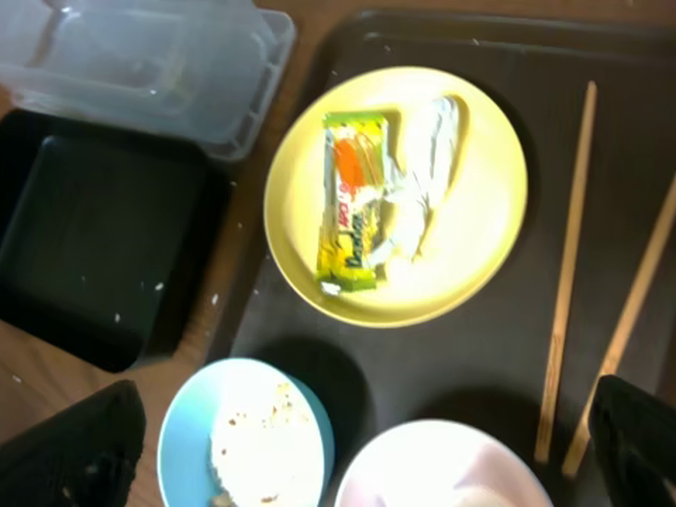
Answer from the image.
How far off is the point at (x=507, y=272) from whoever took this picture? Approx. 28.9 cm.
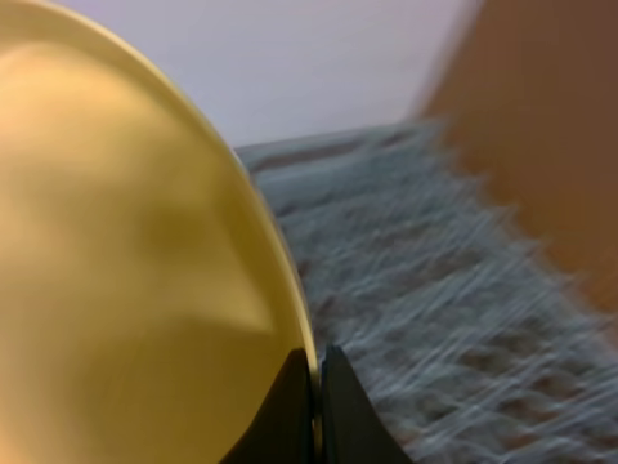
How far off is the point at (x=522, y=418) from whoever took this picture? Approx. 43.2 cm.
